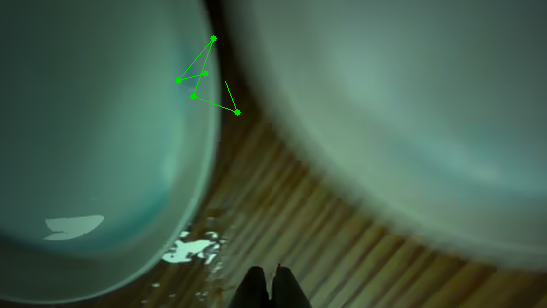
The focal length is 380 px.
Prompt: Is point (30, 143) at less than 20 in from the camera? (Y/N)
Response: Y

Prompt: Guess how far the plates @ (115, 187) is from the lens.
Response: about 6.5 in

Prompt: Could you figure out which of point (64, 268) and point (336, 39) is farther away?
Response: point (64, 268)

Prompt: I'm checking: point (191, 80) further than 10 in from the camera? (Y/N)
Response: N

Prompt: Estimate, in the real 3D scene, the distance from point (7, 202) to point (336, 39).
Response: about 6.6 in

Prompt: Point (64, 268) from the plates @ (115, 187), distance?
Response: about 2.0 in

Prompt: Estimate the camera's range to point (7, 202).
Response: about 7.0 in

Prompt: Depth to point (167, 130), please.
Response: about 6.0 in

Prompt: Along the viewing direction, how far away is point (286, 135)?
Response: about 5.7 in

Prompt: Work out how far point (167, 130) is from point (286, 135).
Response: about 1.9 in

